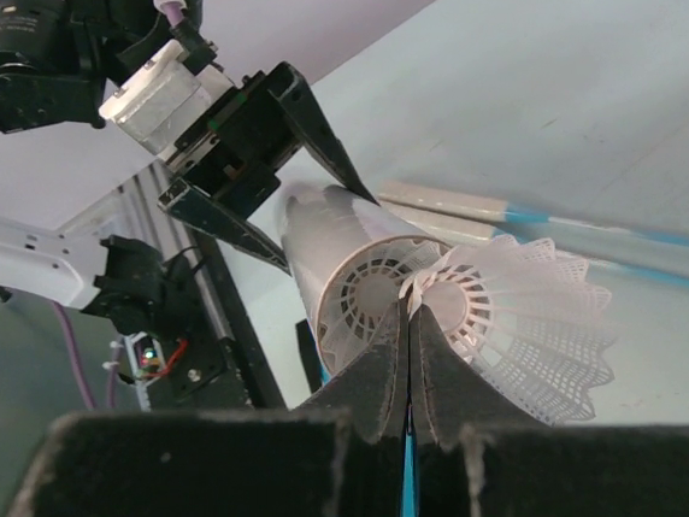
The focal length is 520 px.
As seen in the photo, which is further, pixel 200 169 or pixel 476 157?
pixel 476 157

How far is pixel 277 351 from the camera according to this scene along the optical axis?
618 millimetres

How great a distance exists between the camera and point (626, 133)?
55.2cm

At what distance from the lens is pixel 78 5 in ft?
1.06

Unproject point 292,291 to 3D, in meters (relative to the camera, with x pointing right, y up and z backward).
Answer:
(-0.061, -0.040, -0.649)

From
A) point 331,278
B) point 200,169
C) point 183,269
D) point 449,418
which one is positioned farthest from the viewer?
point 183,269

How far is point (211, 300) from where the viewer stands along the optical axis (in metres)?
0.70

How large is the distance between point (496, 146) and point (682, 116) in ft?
0.69

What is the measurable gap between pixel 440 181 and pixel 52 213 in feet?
2.04

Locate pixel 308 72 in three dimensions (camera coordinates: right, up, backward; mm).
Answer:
(-56, 306, -868)

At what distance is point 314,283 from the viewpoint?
0.655ft

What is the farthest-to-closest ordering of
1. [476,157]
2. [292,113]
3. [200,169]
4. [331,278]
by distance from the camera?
[476,157] > [200,169] > [292,113] > [331,278]

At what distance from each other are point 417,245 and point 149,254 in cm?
49.9

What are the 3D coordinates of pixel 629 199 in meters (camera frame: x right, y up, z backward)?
(0.303, 0.063, -0.517)

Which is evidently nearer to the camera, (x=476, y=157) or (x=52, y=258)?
(x=52, y=258)

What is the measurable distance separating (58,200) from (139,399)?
380 millimetres

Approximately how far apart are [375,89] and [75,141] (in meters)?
0.44

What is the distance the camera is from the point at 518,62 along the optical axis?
26.28 inches

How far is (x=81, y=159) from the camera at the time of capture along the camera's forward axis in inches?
32.86

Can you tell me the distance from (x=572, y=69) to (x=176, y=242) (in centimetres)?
58.7

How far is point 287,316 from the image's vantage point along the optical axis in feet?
2.08

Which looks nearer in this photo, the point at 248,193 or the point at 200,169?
the point at 200,169

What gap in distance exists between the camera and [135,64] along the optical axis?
1.119 feet
